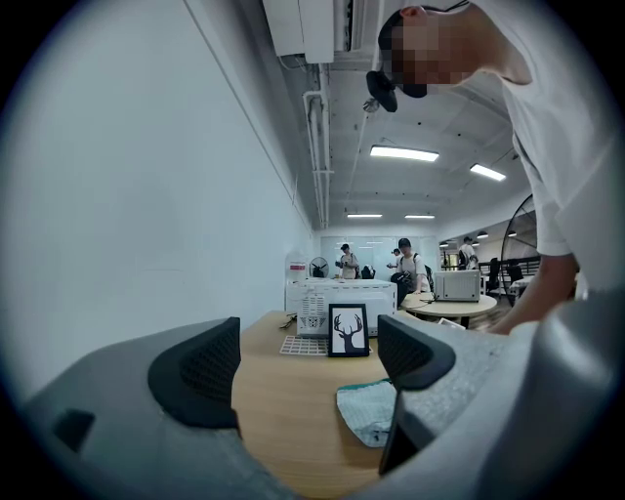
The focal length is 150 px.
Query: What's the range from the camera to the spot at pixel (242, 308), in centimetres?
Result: About 87.1 cm
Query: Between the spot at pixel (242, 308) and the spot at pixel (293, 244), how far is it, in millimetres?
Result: About 1585 mm
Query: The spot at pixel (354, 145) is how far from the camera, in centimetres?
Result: About 282.0 cm
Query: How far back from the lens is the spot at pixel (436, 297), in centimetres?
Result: About 109.0 cm
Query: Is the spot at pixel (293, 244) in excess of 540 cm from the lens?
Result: No
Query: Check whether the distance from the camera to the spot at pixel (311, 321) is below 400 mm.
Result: No
